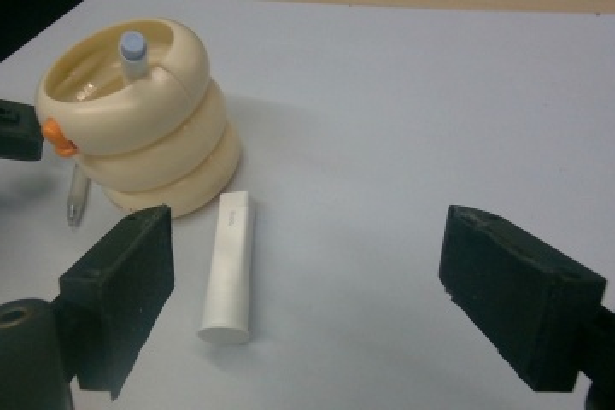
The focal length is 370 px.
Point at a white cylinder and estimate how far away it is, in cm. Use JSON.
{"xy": [231, 263], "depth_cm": 20.0}
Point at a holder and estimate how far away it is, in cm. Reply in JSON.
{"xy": [142, 120], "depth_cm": 18.6}
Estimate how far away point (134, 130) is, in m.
0.188
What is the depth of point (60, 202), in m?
0.293
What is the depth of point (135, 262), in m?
0.077
